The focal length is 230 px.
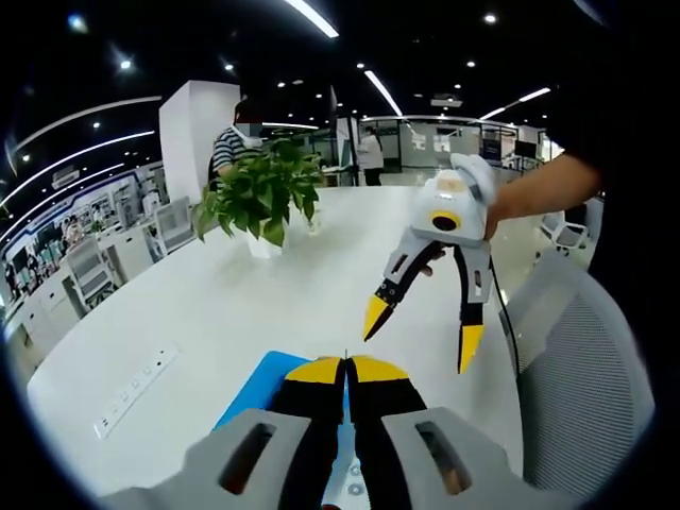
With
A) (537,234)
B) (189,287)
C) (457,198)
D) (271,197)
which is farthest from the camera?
(537,234)

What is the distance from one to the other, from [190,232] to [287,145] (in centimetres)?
212.9

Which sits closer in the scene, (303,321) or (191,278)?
(303,321)

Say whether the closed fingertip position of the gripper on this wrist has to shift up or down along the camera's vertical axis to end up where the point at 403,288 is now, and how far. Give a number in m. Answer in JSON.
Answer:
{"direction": "up", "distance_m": 0.024}

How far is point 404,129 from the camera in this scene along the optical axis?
16.879ft

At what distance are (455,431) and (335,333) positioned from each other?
1.121 ft

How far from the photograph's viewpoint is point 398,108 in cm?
482.8

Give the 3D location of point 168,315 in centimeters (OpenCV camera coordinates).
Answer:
(-44.2, 14.8, 42.2)

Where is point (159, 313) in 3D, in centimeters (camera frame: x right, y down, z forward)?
(-48.1, 15.1, 42.4)

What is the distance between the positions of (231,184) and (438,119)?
20.005 ft

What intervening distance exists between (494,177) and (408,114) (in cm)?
635.2

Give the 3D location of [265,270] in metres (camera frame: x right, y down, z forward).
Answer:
(-0.221, 0.040, 0.600)

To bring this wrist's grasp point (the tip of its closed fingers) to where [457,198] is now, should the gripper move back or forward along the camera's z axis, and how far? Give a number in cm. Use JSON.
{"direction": "forward", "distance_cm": 5.0}

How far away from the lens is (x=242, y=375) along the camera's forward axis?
290 mm

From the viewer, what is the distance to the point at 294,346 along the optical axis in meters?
0.35

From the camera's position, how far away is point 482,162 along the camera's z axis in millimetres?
161

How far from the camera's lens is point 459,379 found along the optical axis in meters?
0.25

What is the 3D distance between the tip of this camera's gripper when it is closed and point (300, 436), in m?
0.07

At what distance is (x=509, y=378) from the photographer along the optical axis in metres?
0.23

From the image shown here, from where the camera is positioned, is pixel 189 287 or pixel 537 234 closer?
pixel 189 287

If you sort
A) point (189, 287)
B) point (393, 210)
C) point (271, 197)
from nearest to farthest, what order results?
point (271, 197)
point (189, 287)
point (393, 210)

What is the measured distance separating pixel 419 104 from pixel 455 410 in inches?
244.62

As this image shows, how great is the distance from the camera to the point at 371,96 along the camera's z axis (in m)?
4.22

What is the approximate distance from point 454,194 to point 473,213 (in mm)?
22

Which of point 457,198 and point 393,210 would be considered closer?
point 457,198

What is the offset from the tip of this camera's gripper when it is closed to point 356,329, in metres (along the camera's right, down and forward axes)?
(0.017, 0.070, 0.259)

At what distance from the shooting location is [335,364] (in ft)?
0.33
